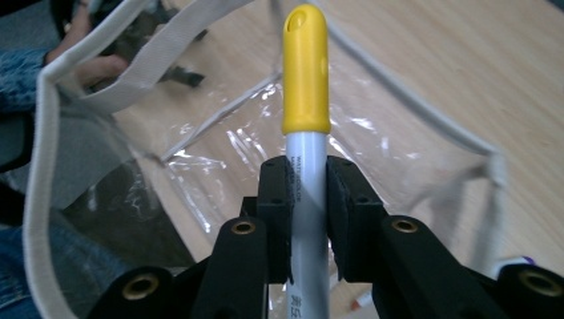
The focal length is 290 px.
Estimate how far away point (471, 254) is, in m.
0.313
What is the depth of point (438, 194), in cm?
33.5
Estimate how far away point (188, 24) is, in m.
0.242
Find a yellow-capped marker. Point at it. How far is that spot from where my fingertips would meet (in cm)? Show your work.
Where the fingertips would meet: pixel (304, 176), depth ≈ 11.2 cm
Yellow-capped marker: pixel (306, 76), depth ≈ 10.7 cm
Ahead = object depth − fingertip depth = 10.7 − 11.2 = -0.5 cm
Right of the fingertips ≈ 0.0 cm
Down from the fingertips ≈ -3.7 cm
Distance = √(ahead² + right² + down²) = √((-0.5)² + 0.0² + (-3.7)²) = 3.7 cm
